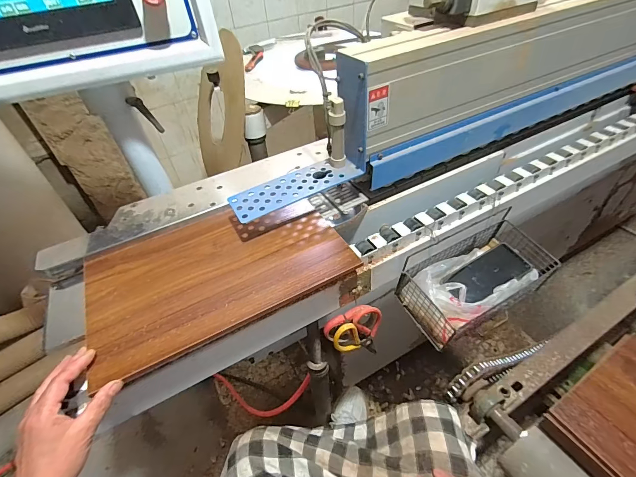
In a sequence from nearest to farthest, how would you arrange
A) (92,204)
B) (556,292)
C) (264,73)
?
(264,73) < (556,292) < (92,204)

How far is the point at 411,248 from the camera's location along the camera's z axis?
57.0 centimetres

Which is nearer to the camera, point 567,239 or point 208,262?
point 208,262

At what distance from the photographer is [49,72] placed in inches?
20.02

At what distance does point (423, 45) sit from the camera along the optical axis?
497 mm

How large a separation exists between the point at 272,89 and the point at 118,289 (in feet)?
2.773

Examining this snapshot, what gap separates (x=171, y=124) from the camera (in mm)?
2018

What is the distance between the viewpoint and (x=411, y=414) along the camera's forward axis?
21.34 inches

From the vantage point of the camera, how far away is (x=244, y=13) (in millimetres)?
1903

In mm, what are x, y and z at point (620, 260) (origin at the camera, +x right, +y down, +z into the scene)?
(1532, 112, 1675)

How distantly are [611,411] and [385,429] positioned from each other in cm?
33.3

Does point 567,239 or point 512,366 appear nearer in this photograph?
point 512,366

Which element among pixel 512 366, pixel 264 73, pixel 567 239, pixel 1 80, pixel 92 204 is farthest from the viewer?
pixel 92 204

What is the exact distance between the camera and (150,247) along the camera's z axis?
1.823 feet

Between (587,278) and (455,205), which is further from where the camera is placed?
(587,278)

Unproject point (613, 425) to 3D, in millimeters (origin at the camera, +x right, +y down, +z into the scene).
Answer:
(426, 269, 477)

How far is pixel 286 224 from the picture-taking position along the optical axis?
58.5 cm

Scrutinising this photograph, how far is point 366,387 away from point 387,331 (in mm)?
306

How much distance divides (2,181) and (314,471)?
166.6 cm

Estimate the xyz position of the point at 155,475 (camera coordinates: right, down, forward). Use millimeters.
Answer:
(-559, 816, 1137)

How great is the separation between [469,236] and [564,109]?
1.435 feet

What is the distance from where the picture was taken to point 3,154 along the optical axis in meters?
1.338

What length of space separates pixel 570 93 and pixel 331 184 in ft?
2.040
